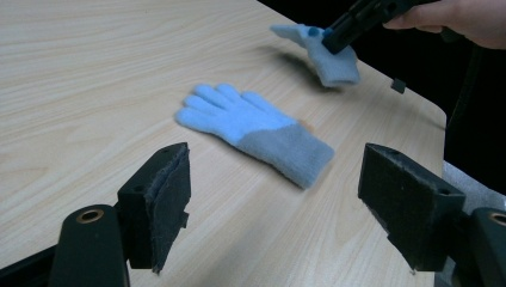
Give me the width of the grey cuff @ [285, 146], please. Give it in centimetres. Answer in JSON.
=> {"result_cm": 5.8}
